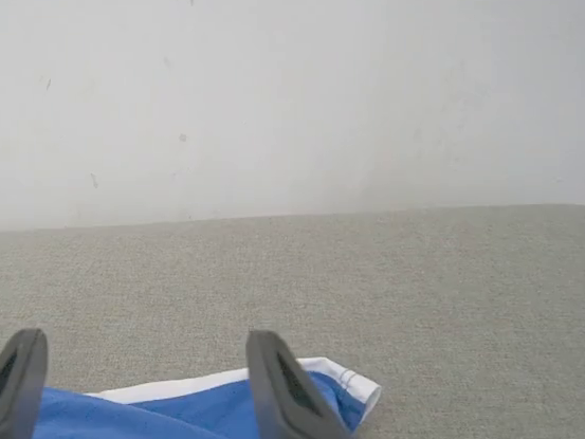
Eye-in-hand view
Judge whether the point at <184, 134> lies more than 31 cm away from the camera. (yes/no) Yes
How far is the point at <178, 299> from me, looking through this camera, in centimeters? It's roughly 40.2 cm from the lens.
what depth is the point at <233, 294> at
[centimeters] Around 41.0 cm.
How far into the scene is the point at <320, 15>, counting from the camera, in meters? Depth: 0.590 m.
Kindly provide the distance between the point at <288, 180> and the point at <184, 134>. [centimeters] Just about 14.2 cm.
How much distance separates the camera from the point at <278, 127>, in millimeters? Depth: 649 mm.
